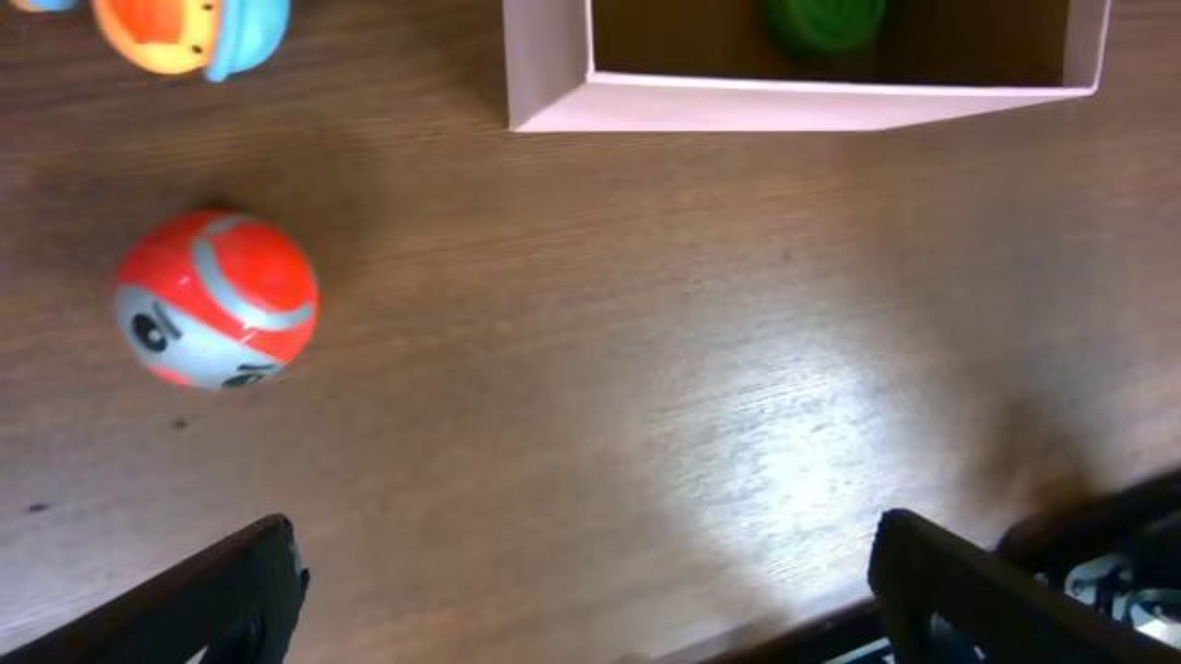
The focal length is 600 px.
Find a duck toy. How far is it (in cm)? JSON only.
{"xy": [178, 35], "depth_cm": 17.8}
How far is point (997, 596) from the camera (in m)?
0.068
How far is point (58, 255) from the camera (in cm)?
20.9
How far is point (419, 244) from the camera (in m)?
0.245
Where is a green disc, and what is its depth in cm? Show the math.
Location: (822, 28)
Edge pixels: (772, 28), (879, 28)
Apparent size = 879 - 772 = 107 px
Real size ~ 4.6 cm
Distance from the camera = focal length * real size / apparent size = 600 * 4.6 / 107 = 25.8 cm
